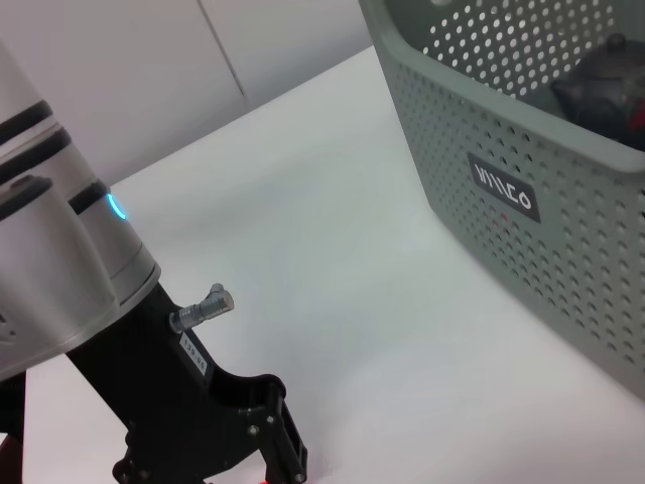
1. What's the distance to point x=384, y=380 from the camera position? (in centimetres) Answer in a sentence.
From the lens, point x=384, y=380 is about 37.2 cm away.
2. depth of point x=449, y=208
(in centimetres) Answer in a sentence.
The camera sees point x=449, y=208 at a depth of 40.5 cm.
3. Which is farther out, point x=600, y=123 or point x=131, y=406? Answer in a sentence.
Of point x=600, y=123 and point x=131, y=406, the one sitting further away is point x=600, y=123.
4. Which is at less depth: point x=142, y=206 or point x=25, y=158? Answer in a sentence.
In the comparison between point x=142, y=206 and point x=25, y=158, the closer to the camera is point x=25, y=158.
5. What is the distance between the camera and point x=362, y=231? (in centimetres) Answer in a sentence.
Looking through the camera, point x=362, y=231 is about 48.8 cm away.
